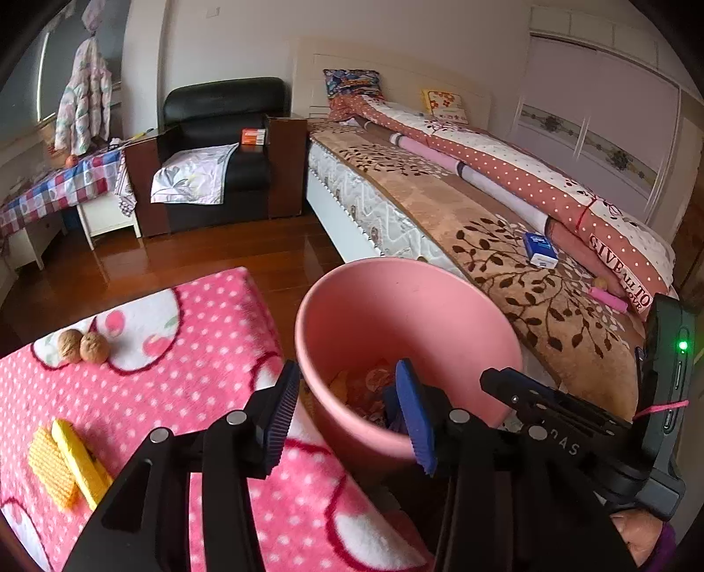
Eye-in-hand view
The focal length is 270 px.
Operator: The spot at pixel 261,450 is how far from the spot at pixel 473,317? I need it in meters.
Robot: 0.298
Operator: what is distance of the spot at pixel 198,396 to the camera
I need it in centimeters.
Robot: 19.5
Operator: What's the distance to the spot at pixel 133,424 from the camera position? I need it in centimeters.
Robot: 15.9
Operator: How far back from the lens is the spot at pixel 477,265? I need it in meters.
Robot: 0.421
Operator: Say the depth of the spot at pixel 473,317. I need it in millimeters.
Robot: 306
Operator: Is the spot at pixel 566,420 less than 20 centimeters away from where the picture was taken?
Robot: Yes
